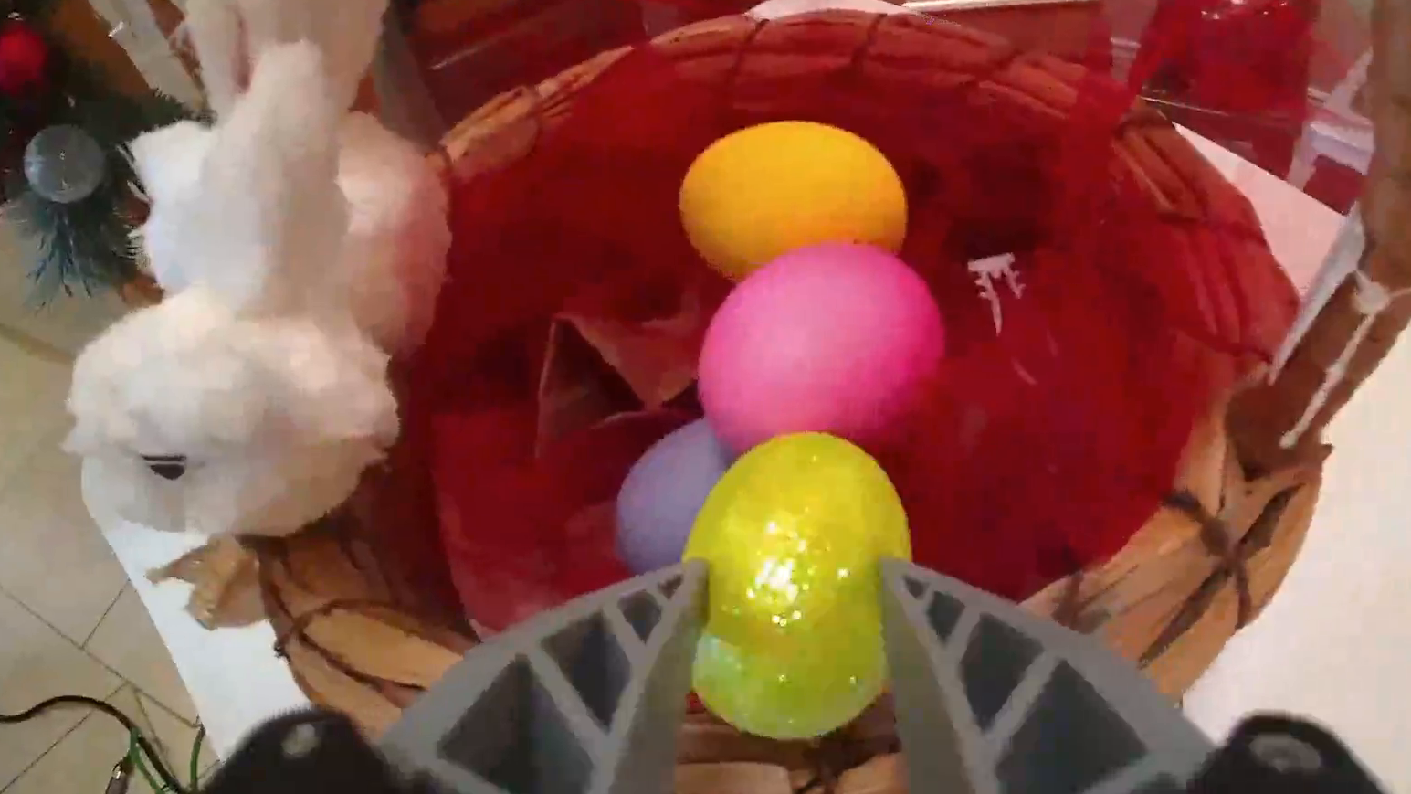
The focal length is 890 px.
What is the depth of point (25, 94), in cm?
73.1
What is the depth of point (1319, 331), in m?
0.129
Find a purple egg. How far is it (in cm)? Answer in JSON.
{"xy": [672, 478], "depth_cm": 17.8}
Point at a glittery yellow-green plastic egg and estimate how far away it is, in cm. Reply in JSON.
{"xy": [794, 528], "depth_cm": 12.6}
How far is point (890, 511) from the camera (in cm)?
13.5
